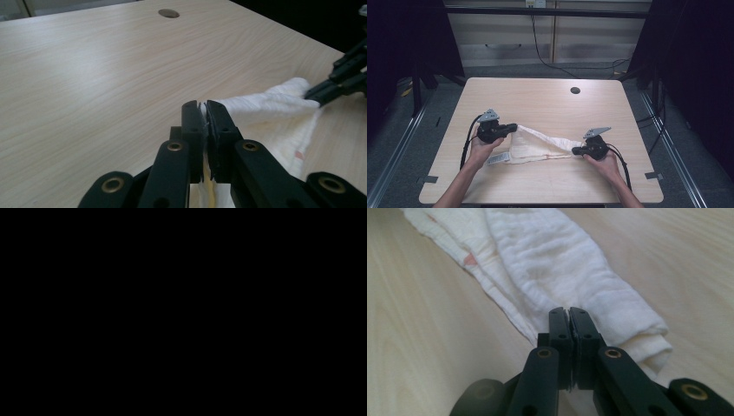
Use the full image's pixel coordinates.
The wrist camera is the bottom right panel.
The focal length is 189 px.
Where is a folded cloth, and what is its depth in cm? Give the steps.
Location: (549, 264)
Opposite edges: (505, 313), (586, 232)
Span in the image = √((586 - 505)² + (313 - 232)²) = 115 px
Actual span ≈ 8.5 cm
Depth = focal length × actual span / span in the image = 189 × 8.5 / 115 = 14.0 cm
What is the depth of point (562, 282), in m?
0.123
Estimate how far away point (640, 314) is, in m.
0.092
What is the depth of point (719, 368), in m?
0.096
